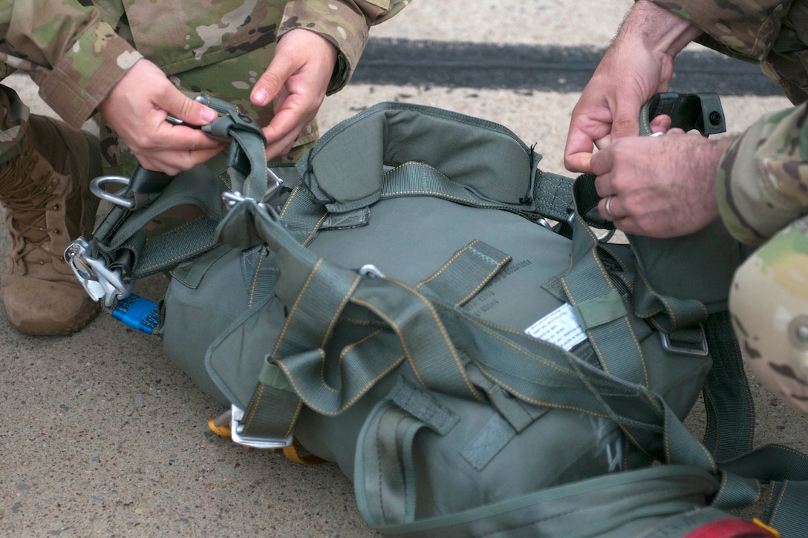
Q: Is the white instruction label or is the metal buckle at x=95, y=274 the farther one from the camera?
A: metal buckle
Q: Nearer to camera: the surface at x=665, y=433, or the pack flap at x=416, y=142?
A: surface at x=665, y=433
Q: How far away does the surface at x=600, y=404 sit from the point where this was shot? Report lengths in centimetres. Leave out the unit.
A: 100.3
Q: The surface at x=152, y=99 is how far from the camera? Report lengths in centimetres. Leave out the unit.
A: 112.6
Q: What's the distance between the metal buckle at x=95, y=274 and the pack flap at x=416, y=142? Report lengths in centimetres. Leave out the unit.
A: 36.0
Q: Distance of the surface at x=399, y=205 from the lens? Report lengths in centimetres. Leave out the unit.
A: 115.1
